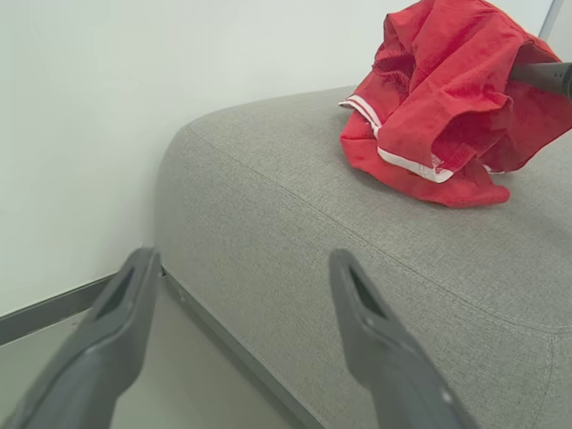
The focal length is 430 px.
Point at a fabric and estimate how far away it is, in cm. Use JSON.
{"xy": [450, 121], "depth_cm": 40.2}
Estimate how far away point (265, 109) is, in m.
0.610
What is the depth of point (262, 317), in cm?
49.4
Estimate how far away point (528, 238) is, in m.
0.397
